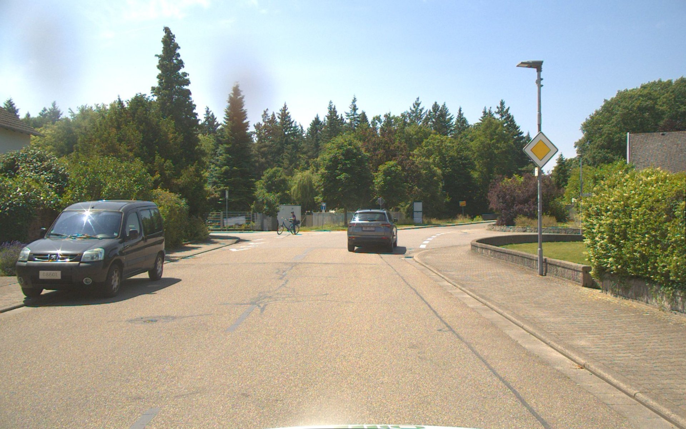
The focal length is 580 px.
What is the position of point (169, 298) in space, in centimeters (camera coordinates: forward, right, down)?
(1048, -326, 152)

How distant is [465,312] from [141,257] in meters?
6.99

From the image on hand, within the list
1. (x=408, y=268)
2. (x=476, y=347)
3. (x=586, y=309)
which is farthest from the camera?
(x=408, y=268)

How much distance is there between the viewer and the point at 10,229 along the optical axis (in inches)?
644

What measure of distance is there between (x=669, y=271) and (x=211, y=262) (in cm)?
1335

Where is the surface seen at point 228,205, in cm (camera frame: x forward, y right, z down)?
(5622, -1175, -51)

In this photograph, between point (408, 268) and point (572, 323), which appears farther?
point (408, 268)

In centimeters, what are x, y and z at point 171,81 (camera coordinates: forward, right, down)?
(3487, -1071, -748)

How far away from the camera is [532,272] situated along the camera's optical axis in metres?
13.9

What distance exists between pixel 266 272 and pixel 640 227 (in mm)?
8864

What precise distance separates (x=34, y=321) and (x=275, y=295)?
157 inches

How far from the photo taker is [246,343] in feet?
22.6

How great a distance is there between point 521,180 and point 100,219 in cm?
4699

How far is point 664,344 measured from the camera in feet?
21.3

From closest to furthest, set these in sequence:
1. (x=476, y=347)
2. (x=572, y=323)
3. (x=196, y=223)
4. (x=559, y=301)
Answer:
(x=476, y=347), (x=572, y=323), (x=559, y=301), (x=196, y=223)

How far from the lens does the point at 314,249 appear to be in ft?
75.8

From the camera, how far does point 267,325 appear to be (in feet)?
25.7

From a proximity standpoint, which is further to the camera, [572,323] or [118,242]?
[118,242]

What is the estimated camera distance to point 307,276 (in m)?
13.8

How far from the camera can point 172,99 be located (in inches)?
1398

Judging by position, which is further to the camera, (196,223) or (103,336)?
(196,223)

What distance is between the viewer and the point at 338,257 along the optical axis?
63.6ft

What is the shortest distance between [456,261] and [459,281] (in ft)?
15.8
